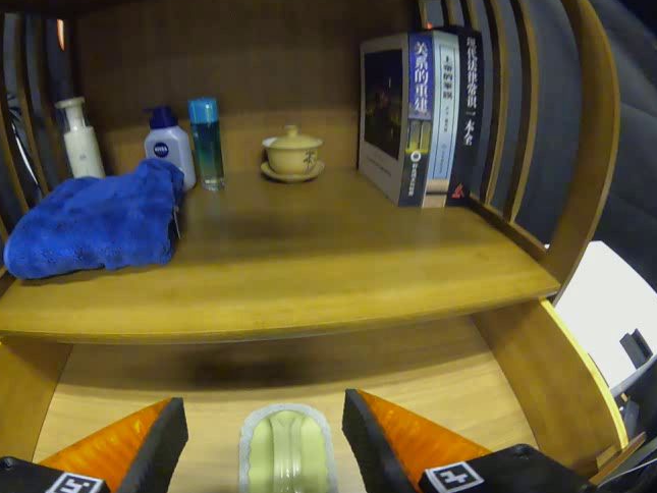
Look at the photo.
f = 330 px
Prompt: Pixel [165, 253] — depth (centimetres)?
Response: 25.8

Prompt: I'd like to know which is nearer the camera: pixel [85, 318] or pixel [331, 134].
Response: pixel [85, 318]

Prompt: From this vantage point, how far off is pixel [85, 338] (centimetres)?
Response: 18.0

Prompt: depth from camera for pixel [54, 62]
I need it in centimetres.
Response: 27.3

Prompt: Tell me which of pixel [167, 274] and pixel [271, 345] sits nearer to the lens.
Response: pixel [167, 274]

